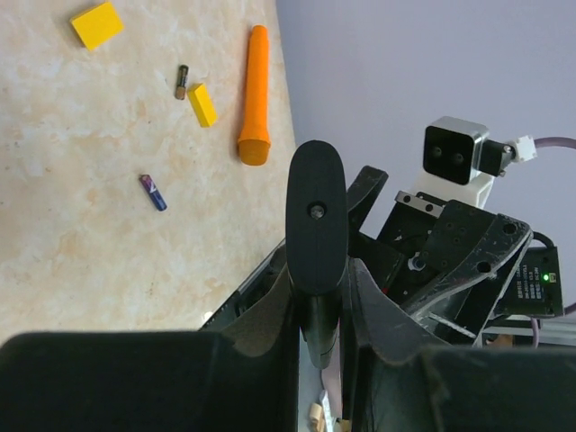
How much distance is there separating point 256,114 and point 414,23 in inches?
14.75

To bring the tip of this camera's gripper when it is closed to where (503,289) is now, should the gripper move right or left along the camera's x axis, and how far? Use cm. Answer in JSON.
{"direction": "right", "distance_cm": 11.9}

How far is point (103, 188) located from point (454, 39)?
2.150 feet

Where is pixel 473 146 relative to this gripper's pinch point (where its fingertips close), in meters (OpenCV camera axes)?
(0.115, -0.068, 0.111)

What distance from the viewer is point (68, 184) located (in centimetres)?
34.7

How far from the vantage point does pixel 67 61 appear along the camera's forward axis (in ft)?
1.140

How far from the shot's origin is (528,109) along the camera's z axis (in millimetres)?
692

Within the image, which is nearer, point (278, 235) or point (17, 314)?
point (17, 314)

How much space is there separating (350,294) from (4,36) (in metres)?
0.331

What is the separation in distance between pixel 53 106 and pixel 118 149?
7.1 centimetres

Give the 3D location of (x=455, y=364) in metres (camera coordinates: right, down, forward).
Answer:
(0.017, 0.015, 0.038)

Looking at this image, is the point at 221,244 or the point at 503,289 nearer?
the point at 503,289

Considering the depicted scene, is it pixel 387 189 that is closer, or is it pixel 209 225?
pixel 209 225

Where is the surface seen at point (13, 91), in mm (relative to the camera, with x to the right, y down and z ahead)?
(-203, -93, 308)

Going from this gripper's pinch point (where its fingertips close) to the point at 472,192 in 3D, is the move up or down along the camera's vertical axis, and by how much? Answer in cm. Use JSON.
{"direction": "up", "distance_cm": 3.7}

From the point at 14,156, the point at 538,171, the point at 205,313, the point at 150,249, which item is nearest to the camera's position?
the point at 14,156

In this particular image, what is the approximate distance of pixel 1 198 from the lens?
299mm

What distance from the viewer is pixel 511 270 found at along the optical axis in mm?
228

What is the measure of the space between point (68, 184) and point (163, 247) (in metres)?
0.131

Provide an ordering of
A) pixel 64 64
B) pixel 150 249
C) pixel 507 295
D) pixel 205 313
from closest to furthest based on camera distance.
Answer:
pixel 507 295 < pixel 64 64 < pixel 150 249 < pixel 205 313

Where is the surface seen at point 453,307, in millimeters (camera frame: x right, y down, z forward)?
(100, 56, 227)

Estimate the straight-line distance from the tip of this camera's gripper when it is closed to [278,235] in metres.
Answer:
0.596

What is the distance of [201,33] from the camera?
0.524m

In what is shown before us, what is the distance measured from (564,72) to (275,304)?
0.795 m

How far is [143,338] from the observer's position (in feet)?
0.118

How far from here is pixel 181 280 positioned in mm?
481

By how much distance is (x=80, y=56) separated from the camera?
0.360 meters
